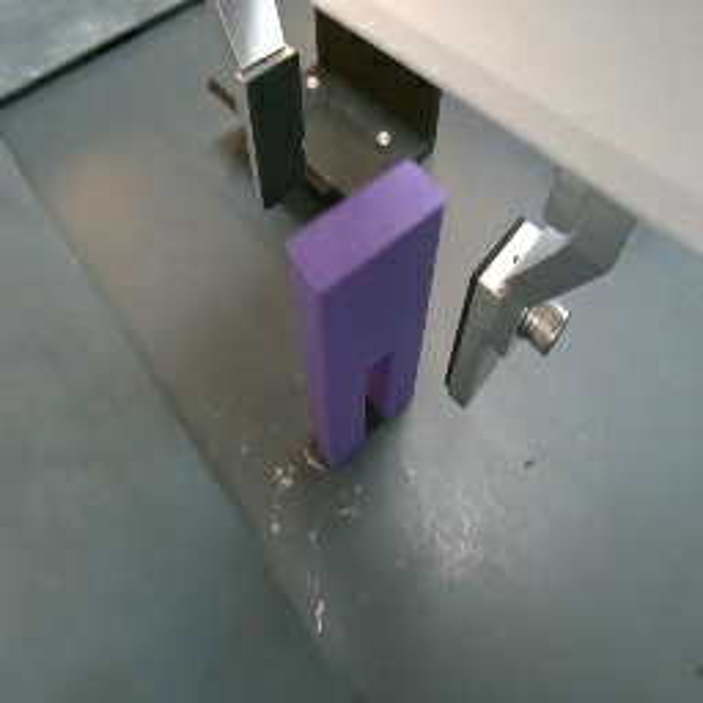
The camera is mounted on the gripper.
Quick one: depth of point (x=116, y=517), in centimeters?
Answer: That's 15.6 cm.
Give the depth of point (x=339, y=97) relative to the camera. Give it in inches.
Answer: It's about 12.9 in away.
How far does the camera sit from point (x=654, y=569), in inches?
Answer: Around 7.3 in.
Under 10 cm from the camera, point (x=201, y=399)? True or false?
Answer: false
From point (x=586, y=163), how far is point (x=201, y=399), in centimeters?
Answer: approx 20.0 cm
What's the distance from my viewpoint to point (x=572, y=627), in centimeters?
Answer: Close to 17.6 cm.
